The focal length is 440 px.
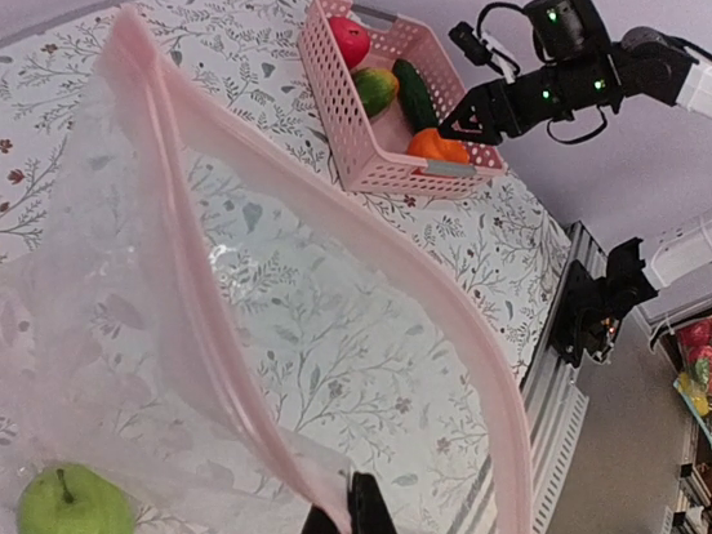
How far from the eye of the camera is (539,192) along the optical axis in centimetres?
77.5

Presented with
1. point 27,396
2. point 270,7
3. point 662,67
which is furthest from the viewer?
point 270,7

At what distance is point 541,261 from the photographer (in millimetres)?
635

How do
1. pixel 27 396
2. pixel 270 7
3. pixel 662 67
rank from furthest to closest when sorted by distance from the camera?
1. pixel 270 7
2. pixel 662 67
3. pixel 27 396

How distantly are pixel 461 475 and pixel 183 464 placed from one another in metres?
0.272

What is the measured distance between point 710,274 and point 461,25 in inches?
26.27

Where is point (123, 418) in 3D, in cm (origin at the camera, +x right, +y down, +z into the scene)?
(-17.1, 11.2, 28.0)

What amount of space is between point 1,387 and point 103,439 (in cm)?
9.0

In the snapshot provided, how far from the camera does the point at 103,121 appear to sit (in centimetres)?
35.7

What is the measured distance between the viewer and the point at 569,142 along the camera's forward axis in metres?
0.660

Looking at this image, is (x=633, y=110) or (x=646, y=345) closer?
(x=633, y=110)

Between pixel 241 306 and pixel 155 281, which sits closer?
pixel 155 281

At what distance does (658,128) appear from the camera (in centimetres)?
58.6

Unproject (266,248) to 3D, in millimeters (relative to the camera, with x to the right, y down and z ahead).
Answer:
(-83, -17, 403)

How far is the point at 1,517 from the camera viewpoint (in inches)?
8.06

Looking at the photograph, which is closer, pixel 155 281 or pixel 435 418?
pixel 155 281

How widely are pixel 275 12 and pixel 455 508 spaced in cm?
69.0

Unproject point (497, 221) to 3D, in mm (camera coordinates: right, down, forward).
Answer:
(205, -66, 616)

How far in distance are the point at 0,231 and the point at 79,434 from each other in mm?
181

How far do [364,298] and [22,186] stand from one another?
34.5cm

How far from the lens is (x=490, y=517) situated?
401 millimetres

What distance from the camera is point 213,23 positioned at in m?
0.506

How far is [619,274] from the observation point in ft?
1.734
